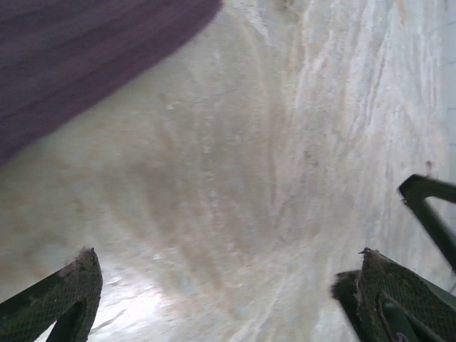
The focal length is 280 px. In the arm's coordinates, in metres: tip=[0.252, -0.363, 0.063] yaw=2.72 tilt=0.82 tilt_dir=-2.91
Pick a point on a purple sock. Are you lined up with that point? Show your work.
Purple sock: at (85, 57)
Going straight down, the gripper lands at: (158, 238)
Error right in the picture ~ -0.036 m
Error up in the picture ~ 0.077 m
Picture right, in the arm's axes = (cos(yaw), sin(yaw)) = (cos(2.72), sin(2.72)) = (-0.912, 0.409)
Picture up, in the arm's axes = (-sin(yaw), cos(yaw)) = (-0.409, -0.912)
Move = error right * picture right + error up * picture up = -0.036 * (-0.912, 0.409) + 0.077 * (-0.409, -0.912) = (0.001, -0.085) m
Goal = tip + move = (0.252, -0.363) + (0.001, -0.085) = (0.253, -0.448) m
Distance to move = sqrt(0.001**2 + (-0.085)**2) = 0.085 m
Lined up (within 0.02 m)? 0.085 >= 0.02, so no
